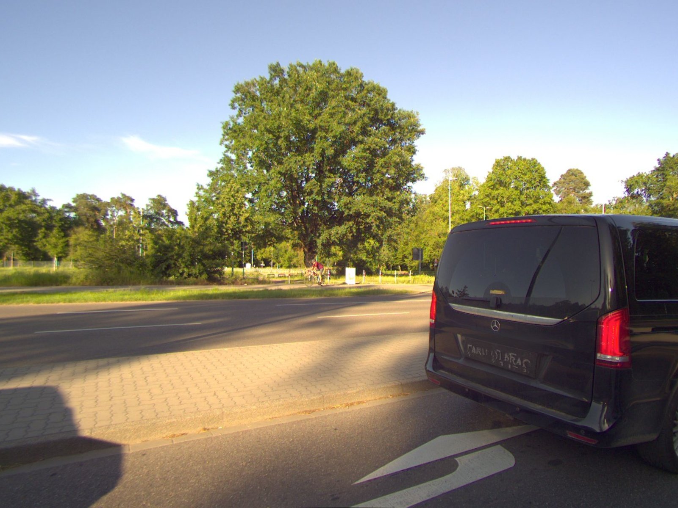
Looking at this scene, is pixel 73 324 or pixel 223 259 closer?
pixel 73 324

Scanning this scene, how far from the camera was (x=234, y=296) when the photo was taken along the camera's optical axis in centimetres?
1673

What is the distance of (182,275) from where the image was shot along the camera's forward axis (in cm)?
2442

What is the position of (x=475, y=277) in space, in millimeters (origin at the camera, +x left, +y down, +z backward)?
(-1116, 189, -3380)

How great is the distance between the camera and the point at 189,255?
2405 centimetres

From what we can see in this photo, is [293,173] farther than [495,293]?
Yes

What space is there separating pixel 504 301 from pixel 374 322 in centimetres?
637

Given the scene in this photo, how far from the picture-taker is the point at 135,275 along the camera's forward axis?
914 inches

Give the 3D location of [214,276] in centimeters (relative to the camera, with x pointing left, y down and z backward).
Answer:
(743, 128, -2503)

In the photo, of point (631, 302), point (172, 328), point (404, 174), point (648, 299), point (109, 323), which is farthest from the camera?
point (404, 174)

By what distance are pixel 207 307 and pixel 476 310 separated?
31.8 feet

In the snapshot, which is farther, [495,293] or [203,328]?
[203,328]

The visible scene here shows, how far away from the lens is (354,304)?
1349 centimetres

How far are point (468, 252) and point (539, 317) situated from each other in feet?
2.92

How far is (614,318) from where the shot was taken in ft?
8.72

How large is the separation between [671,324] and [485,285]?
1232mm

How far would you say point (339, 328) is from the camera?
8603 mm

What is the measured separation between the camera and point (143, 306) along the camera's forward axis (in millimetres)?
12070

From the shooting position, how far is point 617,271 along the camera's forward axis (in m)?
2.76

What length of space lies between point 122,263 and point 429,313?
925 inches

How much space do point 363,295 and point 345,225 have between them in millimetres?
22086

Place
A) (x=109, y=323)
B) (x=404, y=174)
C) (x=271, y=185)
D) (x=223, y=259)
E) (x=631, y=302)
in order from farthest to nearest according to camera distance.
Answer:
(x=404, y=174) > (x=271, y=185) > (x=223, y=259) > (x=109, y=323) > (x=631, y=302)

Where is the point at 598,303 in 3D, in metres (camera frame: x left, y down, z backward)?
(-1.68, 0.31, -2.67)
